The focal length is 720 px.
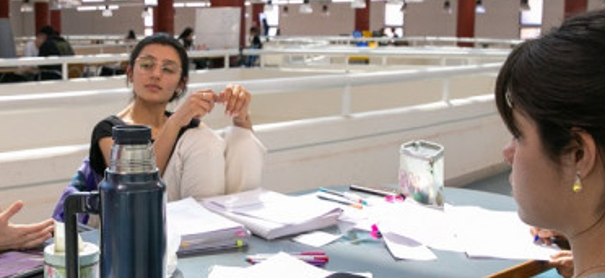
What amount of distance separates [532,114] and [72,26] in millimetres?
45547

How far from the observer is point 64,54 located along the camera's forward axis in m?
10.1

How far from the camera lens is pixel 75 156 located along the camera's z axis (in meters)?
3.75

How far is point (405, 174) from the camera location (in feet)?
9.29

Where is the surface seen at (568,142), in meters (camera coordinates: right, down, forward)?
(0.40, 0.00, 1.13)

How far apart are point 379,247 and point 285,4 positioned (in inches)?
1390

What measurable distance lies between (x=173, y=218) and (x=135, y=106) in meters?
0.97

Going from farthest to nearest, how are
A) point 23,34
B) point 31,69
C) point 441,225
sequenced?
point 23,34
point 31,69
point 441,225

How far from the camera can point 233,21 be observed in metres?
12.5

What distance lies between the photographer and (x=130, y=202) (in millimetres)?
1269

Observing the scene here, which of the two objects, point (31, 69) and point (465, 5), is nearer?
point (31, 69)

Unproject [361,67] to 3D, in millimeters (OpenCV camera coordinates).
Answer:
(971, -1191, 12085)

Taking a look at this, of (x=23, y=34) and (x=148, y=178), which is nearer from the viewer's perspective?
(x=148, y=178)

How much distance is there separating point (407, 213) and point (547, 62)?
5.03 ft

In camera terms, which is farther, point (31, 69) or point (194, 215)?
point (31, 69)

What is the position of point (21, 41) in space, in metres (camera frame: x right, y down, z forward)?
(-9.52, -3.31, 23.62)

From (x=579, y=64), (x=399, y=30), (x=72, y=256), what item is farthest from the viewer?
(x=399, y=30)

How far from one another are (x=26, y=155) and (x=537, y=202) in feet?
9.75

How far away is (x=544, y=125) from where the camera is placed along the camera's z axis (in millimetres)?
1142

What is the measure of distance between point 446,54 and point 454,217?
7271 millimetres

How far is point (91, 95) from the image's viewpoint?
141 inches

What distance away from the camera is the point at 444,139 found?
636cm

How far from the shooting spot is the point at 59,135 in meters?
6.94
